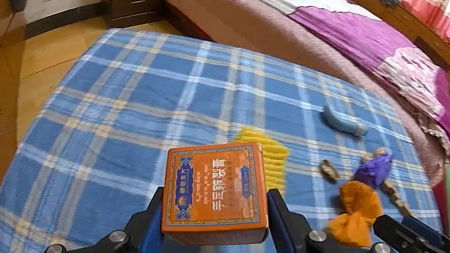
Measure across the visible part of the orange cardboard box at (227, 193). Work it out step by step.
Actual span ≈ 4.7 cm
Edge pixels: (164, 195), (265, 192)
Span in the image = sqrt((265 - 164)^2 + (195 - 192)^2) = 101 px
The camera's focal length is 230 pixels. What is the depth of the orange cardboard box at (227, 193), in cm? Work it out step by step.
Depth = focal length * actual span / span in the image = 230 * 4.7 / 101 = 10.7 cm
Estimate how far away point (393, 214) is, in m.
0.205
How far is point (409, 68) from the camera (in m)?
0.778
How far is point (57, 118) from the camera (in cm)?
19.1
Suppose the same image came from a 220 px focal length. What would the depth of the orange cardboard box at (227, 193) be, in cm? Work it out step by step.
Depth = focal length * actual span / span in the image = 220 * 4.7 / 101 = 10.2 cm
